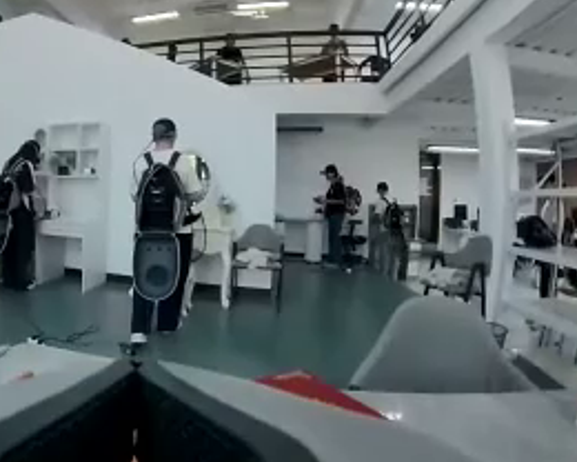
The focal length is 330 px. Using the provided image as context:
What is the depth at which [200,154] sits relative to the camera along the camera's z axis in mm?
3483

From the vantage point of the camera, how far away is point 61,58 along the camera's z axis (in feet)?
10.06

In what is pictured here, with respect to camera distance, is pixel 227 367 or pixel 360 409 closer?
pixel 360 409

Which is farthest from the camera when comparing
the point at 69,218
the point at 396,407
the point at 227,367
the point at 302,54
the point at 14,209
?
the point at 302,54

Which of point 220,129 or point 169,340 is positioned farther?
point 220,129

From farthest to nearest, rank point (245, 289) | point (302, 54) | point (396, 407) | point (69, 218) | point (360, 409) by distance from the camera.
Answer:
point (302, 54), point (245, 289), point (69, 218), point (396, 407), point (360, 409)

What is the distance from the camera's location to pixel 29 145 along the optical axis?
249.0 centimetres

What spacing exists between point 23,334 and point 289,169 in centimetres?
480.9

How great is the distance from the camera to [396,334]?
36.60 inches

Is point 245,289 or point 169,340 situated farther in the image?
point 245,289

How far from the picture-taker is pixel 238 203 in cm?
357.8

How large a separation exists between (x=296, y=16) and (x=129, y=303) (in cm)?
803.6

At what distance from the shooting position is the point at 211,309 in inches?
121.19

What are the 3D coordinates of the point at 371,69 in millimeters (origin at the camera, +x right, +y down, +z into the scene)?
(1476, -2523, 5412)

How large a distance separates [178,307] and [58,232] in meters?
1.75

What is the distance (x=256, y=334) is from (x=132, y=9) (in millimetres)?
8029

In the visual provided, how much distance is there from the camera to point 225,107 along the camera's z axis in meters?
3.48

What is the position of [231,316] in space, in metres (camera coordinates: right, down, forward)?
(-0.476, 0.774, 3.016)

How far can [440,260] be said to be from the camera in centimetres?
310.2

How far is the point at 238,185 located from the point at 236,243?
0.64 metres

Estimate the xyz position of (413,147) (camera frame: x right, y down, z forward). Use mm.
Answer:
(2277, -1413, 6226)

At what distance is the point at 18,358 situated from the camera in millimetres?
451

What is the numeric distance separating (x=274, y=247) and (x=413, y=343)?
2505 millimetres
